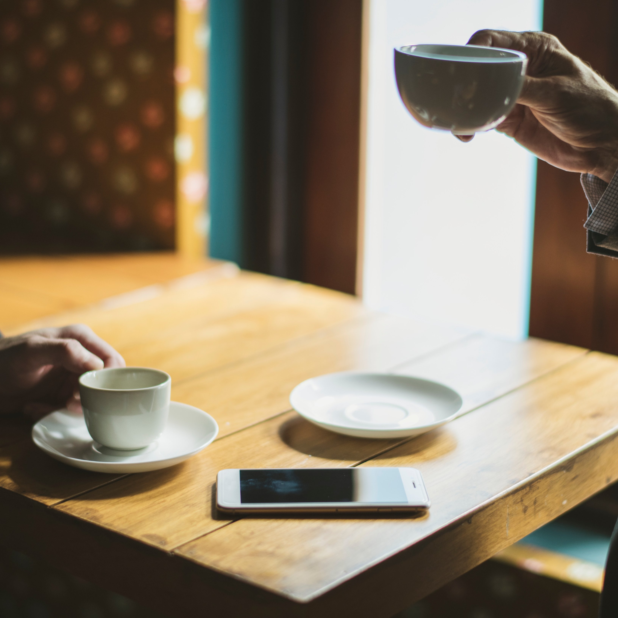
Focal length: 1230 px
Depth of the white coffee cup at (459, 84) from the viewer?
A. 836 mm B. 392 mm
A.
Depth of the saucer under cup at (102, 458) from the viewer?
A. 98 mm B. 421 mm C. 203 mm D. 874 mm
D.
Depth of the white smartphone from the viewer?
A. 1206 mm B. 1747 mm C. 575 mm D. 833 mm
D.
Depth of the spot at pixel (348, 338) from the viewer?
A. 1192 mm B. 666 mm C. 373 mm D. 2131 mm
A.
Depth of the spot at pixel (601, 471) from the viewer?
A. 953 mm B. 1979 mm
A.
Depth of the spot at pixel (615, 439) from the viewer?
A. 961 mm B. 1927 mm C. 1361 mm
A.
